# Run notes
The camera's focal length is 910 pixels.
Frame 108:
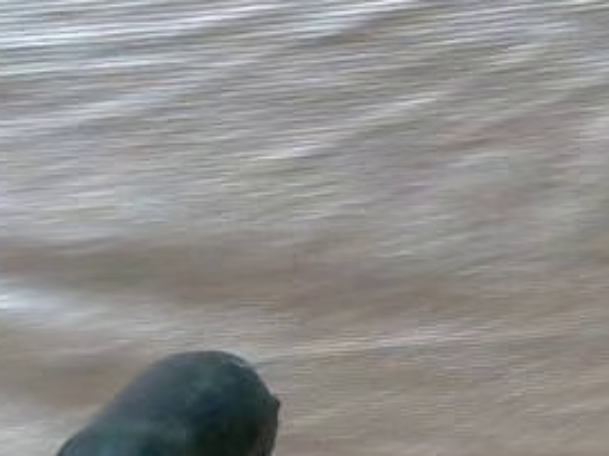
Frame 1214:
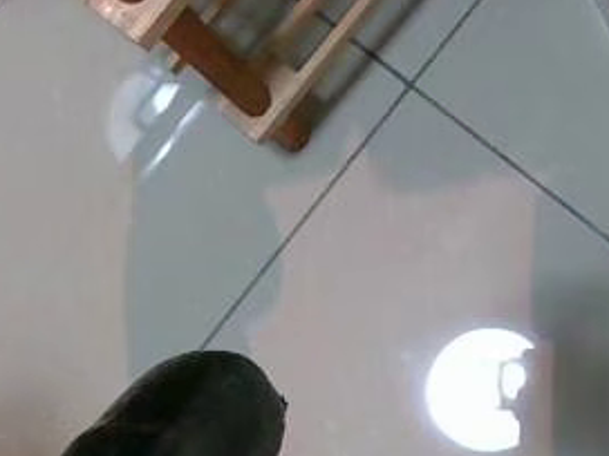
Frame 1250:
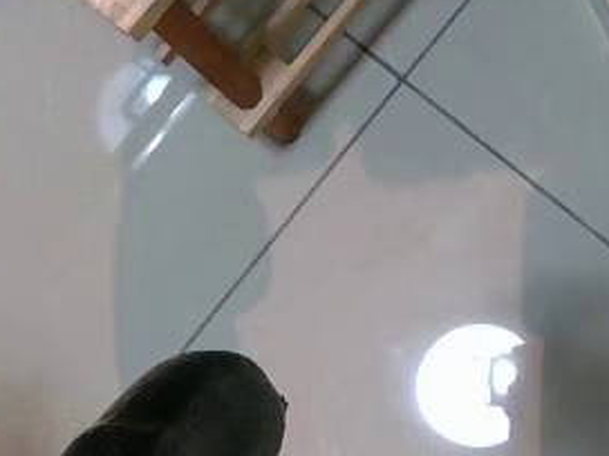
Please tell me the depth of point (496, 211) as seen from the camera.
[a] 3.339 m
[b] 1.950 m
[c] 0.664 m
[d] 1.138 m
[c]
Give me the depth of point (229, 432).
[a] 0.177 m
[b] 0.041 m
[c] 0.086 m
[c]
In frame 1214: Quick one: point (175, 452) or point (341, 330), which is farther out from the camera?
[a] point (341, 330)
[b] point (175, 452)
[a]
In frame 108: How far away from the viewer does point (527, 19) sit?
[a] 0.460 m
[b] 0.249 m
[b]
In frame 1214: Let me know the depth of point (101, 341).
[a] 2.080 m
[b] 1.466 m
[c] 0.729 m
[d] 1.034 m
[c]
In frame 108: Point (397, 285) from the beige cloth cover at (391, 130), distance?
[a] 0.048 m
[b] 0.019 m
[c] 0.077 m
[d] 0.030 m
[a]
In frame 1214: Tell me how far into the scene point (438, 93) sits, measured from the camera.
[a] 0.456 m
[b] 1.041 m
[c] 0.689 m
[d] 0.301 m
[c]
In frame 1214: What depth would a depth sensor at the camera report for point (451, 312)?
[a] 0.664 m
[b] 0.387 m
[a]
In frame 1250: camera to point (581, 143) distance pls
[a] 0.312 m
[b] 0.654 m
[b]
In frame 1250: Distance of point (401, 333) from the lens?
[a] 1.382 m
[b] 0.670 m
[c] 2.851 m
[b]
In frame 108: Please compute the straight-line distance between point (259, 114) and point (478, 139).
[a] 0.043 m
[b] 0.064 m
[b]
